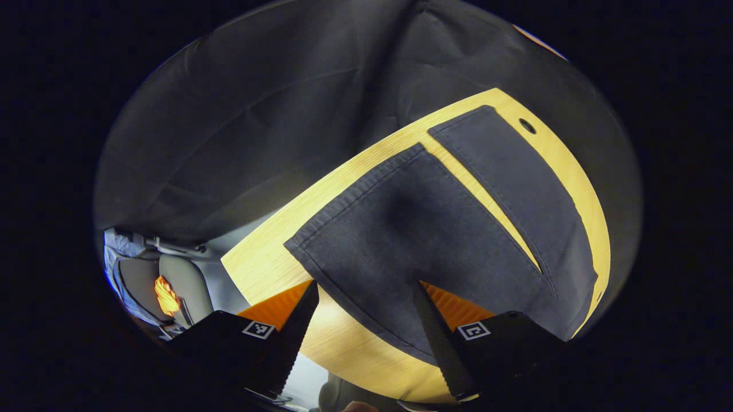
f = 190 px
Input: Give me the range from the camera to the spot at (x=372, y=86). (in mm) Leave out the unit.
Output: 308
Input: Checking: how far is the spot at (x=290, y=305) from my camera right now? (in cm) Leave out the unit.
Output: 11
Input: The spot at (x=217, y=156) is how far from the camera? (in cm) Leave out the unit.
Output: 29
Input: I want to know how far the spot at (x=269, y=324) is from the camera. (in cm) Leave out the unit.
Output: 8
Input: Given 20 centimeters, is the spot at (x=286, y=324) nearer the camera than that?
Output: Yep.
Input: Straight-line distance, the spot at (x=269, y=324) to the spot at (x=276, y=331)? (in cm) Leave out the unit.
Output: 1
